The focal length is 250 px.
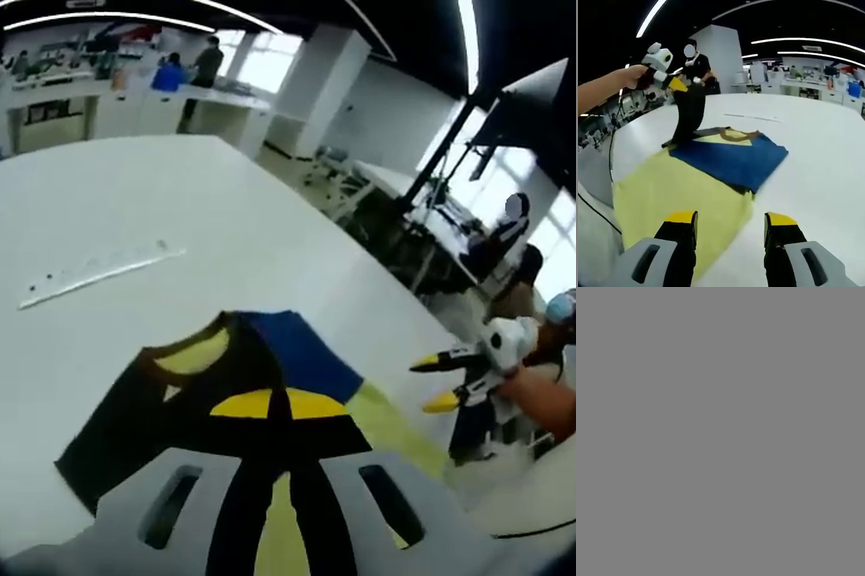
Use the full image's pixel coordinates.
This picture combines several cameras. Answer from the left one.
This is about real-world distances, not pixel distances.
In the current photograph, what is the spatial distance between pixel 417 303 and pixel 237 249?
1.534 ft

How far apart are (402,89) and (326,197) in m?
2.64

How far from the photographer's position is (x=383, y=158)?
12.119ft

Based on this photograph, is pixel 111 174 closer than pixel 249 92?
Yes

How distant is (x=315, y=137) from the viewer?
354.7 cm

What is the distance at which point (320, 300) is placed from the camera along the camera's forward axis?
45.0 cm

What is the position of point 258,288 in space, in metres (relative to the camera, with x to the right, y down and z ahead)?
(-0.047, 0.001, 0.406)

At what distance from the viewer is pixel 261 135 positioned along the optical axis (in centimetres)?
255.1

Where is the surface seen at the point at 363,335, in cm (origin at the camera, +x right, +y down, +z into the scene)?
(13.6, 8.5, 43.6)

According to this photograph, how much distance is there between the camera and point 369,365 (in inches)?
15.35

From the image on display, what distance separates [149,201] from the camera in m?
0.44

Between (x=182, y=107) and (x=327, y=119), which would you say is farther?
(x=327, y=119)

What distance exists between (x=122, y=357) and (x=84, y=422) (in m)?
0.09

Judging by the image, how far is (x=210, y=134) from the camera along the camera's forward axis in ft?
8.49

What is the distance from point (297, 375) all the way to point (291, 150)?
3780 mm

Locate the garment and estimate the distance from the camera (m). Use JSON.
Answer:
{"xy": [297, 354], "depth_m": 0.348}

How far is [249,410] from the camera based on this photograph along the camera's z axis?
9.3 cm

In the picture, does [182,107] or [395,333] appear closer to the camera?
[395,333]
